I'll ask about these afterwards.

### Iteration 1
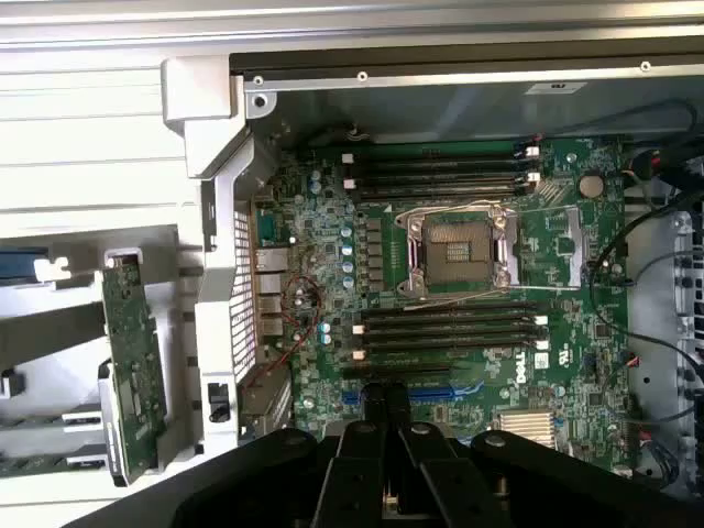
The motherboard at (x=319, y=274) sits 36.1 centimeters from the camera.
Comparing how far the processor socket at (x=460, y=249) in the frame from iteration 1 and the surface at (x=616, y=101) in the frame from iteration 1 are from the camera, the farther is the processor socket at (x=460, y=249) in the frame from iteration 1.
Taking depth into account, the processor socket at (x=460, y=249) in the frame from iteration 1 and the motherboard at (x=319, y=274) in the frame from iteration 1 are 11.9 centimeters apart.

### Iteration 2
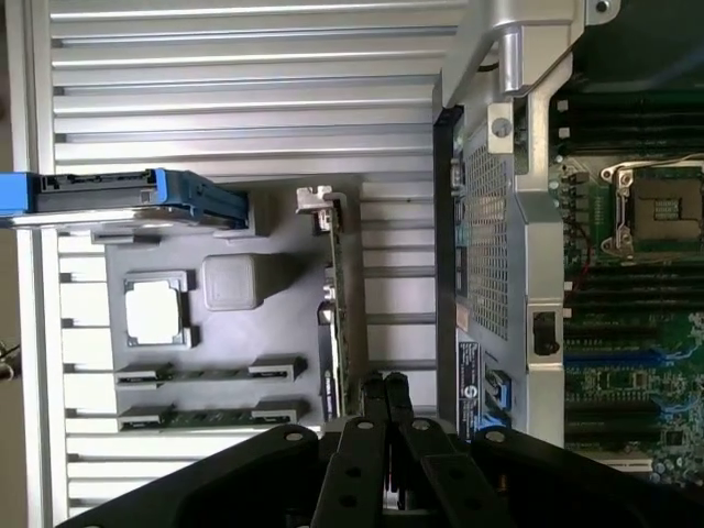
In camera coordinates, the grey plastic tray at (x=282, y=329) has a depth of 35.4 centimeters.
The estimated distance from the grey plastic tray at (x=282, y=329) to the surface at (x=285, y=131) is 16.5 centimeters.

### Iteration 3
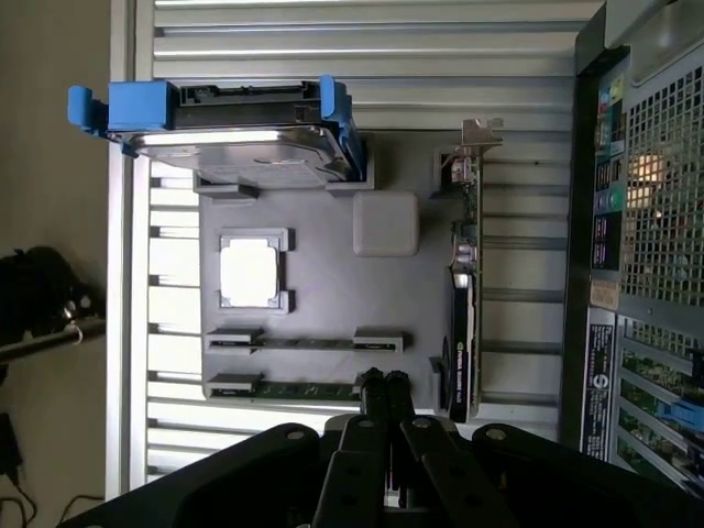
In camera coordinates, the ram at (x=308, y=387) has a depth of 32.0 centimeters.

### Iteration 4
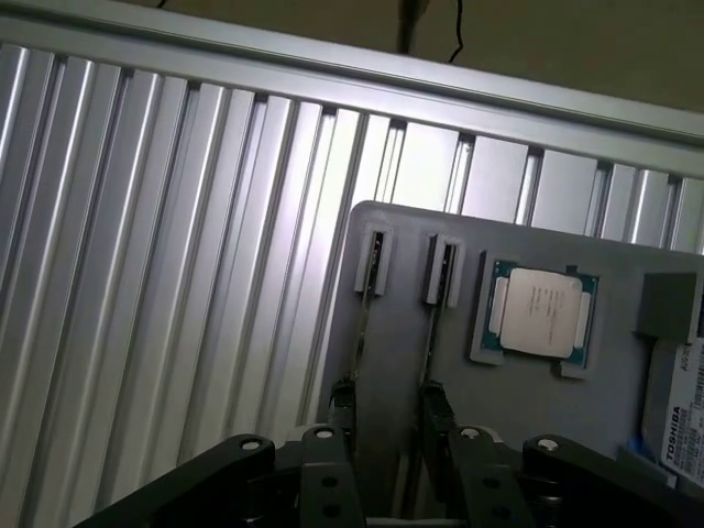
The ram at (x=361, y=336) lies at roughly 22.7 centimeters from the camera.

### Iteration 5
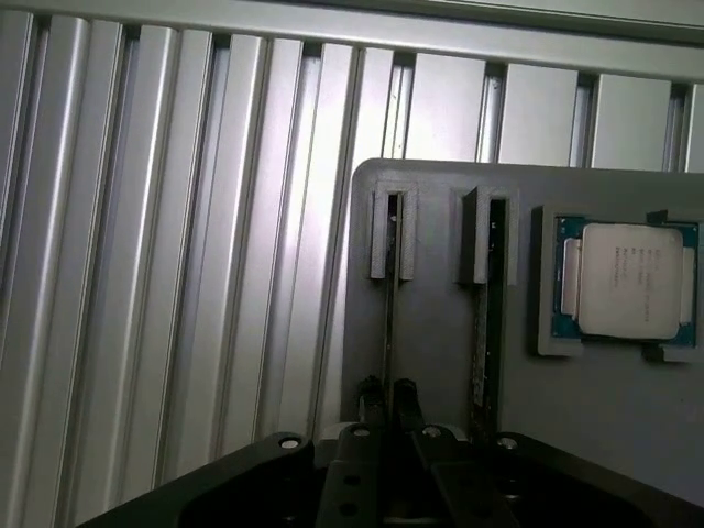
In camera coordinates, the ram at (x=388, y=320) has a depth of 16.6 centimeters.
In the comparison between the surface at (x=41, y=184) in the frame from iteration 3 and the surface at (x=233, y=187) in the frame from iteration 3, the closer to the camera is the surface at (x=233, y=187) in the frame from iteration 3.
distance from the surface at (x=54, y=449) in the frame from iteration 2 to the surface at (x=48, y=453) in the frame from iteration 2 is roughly 1.0 centimeters
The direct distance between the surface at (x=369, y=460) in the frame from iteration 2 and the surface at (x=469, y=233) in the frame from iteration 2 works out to 23.2 centimeters.
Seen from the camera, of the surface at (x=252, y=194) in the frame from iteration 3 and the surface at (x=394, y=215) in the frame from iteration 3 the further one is the surface at (x=252, y=194) in the frame from iteration 3.
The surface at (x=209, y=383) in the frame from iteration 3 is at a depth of 31.5 centimeters.
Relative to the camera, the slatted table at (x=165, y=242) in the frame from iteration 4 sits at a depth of 24.8 centimeters.
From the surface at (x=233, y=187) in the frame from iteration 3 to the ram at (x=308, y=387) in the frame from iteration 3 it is 15.3 centimeters.
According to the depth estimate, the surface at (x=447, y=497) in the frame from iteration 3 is 7.6 centimeters from the camera.
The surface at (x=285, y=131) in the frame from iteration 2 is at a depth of 36.3 centimeters.
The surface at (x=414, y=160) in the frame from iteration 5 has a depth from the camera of 17.5 centimeters.
